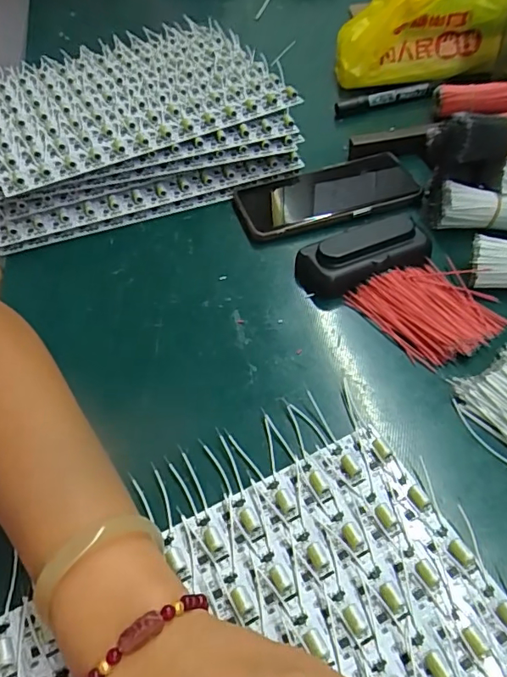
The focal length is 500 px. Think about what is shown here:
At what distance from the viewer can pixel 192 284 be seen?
0.418 meters

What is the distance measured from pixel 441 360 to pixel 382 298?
66 millimetres

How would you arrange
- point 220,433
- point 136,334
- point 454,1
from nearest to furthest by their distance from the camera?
point 220,433, point 136,334, point 454,1

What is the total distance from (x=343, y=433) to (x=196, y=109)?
0.358m

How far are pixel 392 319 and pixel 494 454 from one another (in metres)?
0.119

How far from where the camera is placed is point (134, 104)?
51.8cm

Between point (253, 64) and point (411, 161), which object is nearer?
point (411, 161)

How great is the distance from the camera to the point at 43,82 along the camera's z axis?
0.572m

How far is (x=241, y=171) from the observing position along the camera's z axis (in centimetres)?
49.3

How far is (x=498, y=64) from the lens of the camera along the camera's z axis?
0.563m

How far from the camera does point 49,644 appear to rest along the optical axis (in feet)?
0.821

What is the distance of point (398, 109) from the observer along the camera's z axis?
1.880 ft

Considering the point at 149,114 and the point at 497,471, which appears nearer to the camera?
the point at 497,471

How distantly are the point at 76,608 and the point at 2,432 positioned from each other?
91 millimetres

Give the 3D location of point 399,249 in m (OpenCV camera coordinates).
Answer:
(0.115, -0.070, 0.396)

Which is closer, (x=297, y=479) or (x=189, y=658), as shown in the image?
(x=189, y=658)

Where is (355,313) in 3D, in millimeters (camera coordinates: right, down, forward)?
(78, -19, 384)

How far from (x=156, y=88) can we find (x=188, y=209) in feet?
0.499

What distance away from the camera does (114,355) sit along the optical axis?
373 millimetres

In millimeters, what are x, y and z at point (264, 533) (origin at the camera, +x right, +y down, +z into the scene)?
(6, 110, 280)

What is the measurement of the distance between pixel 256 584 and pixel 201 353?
6.50 inches

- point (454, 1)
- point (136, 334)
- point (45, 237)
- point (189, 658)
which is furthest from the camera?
point (454, 1)

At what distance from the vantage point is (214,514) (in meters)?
0.290
